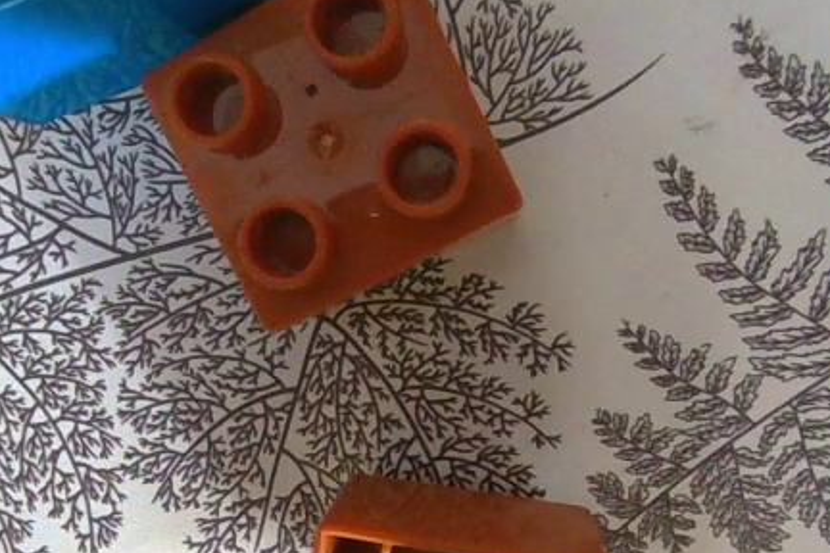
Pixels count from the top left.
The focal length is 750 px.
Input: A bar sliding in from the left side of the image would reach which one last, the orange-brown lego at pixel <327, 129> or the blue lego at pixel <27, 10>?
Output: The orange-brown lego
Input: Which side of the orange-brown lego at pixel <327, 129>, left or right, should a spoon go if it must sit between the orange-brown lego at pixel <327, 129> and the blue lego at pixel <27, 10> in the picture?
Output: Left
